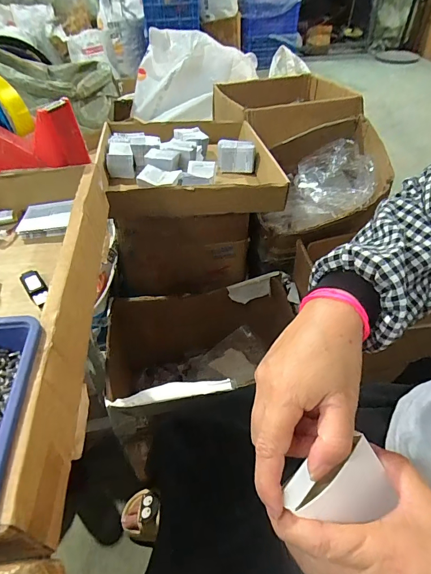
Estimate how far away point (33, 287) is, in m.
0.314
